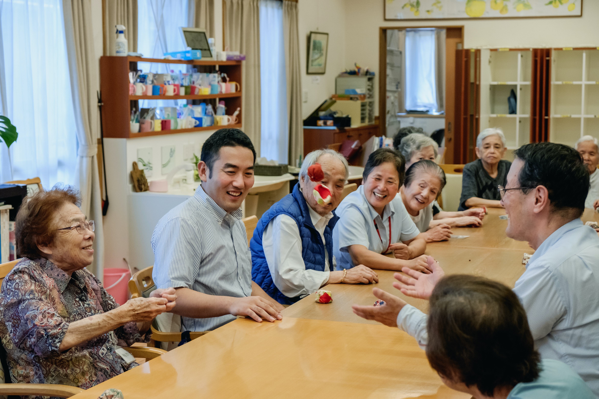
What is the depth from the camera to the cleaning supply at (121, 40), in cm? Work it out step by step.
Edges: (122, 24), (121, 56)
Real size across the line of sight ≈ 21.4 cm
Size in pixels = √((122 − 121)² + (56 − 24)²) = 32 px
Focal length ≈ 1060 px
Distance = focal length × real size / size in pixels = 1060 × 21.4 / 32 = 708.9 cm
